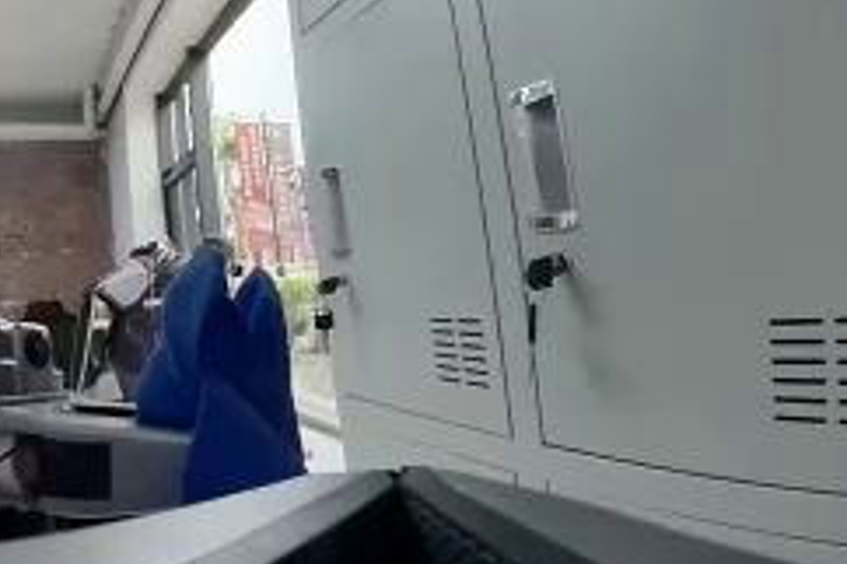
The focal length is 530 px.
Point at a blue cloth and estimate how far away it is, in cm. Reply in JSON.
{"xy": [218, 380], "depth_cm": 16.7}
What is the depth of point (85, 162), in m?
3.997
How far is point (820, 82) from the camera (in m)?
0.224
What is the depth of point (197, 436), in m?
0.158
